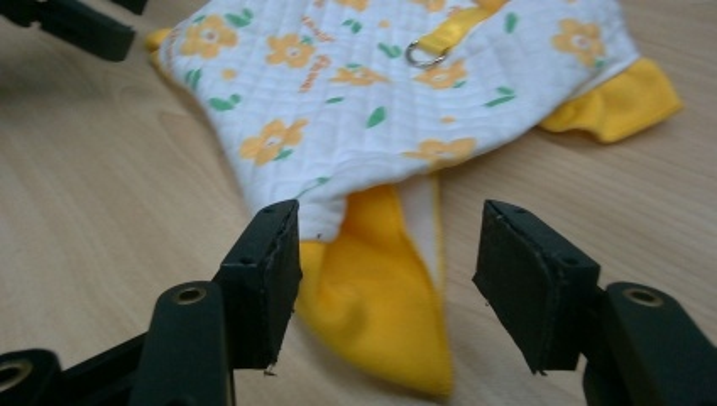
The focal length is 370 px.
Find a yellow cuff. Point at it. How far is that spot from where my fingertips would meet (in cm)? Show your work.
Where the fingertips would meet: at (387, 224), depth ≈ 11.2 cm
Yellow cuff: at (633, 100), depth ≈ 17.4 cm
Forward = object depth − fingertip depth = 17.4 − 11.2 = 6.2 cm
Right of the fingertips ≈ 12.3 cm
Down from the fingertips ≈ -5.5 cm
Total distance = √(forward² + right² + down²) = √(6.2² + 12.3² + (-5.5)²) = 14.8 cm
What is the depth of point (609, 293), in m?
0.064
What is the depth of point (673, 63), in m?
0.205
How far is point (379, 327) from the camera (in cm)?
12.5
